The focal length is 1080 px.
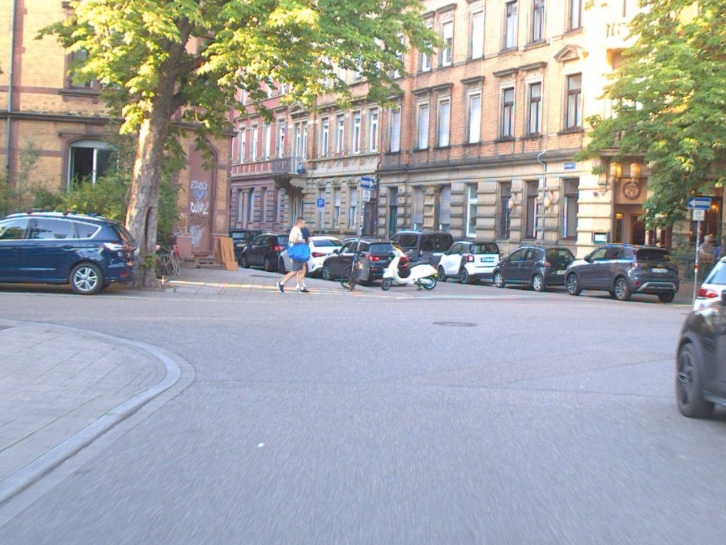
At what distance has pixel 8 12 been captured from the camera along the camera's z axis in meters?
35.1

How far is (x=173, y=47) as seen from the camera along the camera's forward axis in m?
25.5

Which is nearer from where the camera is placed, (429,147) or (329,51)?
(329,51)

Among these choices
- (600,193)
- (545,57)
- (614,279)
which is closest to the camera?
(614,279)

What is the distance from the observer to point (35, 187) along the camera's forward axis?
116 feet

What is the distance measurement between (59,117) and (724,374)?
96.8ft

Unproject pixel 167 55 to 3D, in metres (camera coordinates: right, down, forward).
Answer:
(-4.38, -4.65, 24.27)

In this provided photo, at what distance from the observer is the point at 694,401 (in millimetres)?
9791

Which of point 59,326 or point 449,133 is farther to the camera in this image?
point 449,133

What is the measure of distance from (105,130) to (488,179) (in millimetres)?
16748

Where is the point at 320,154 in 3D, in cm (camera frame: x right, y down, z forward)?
(-244, -649, 6220)

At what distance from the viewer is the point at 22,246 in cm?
2337

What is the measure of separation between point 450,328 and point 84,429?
9.64 metres

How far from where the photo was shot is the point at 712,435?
8824 mm

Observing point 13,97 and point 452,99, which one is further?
point 452,99

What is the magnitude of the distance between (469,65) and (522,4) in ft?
14.9

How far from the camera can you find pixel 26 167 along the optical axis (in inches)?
1303

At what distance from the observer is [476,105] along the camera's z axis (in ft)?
152

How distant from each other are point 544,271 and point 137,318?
784 inches

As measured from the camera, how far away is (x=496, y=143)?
44481 mm

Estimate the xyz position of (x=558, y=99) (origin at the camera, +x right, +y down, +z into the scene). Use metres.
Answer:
(7.38, -6.18, 40.09)

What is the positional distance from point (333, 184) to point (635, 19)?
3116cm

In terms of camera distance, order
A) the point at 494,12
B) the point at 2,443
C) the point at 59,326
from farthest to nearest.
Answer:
the point at 494,12 > the point at 59,326 > the point at 2,443
